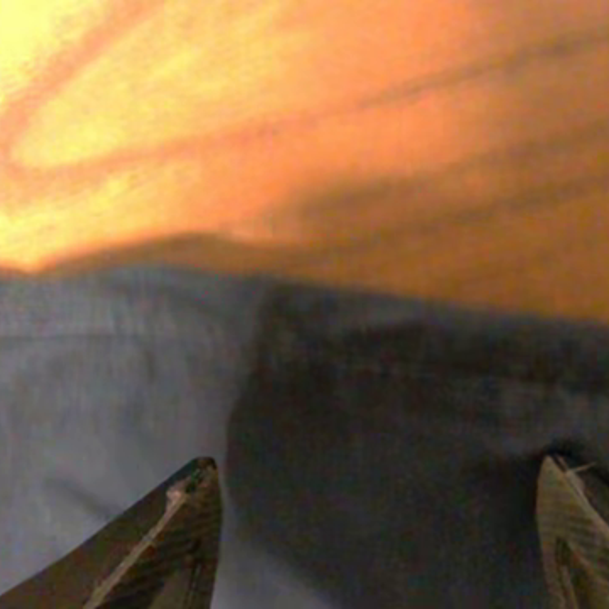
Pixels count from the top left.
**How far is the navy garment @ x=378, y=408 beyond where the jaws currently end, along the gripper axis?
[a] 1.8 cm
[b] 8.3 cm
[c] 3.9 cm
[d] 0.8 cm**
a

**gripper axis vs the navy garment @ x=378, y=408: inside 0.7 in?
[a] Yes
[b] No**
a

